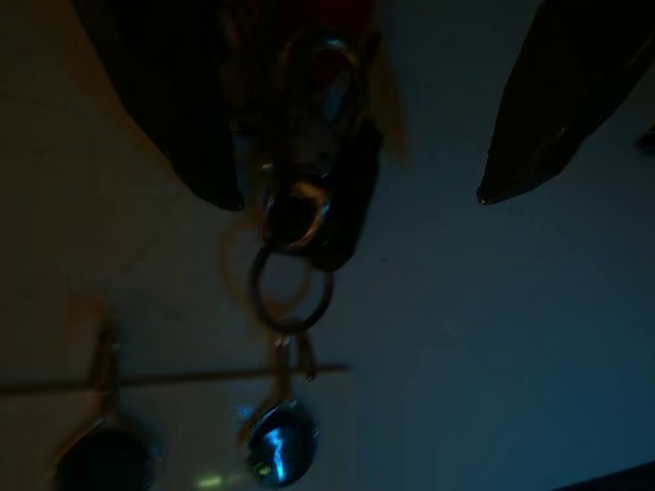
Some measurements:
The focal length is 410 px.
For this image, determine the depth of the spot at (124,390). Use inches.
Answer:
4.3 in
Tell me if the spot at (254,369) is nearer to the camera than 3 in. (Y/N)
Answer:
N
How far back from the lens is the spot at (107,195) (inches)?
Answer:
4.0 in
